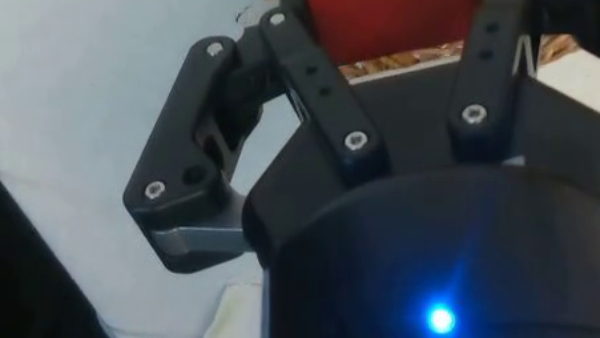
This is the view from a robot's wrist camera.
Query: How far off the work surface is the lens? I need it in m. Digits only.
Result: 0.341
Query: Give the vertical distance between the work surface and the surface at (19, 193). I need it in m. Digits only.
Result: 0.000
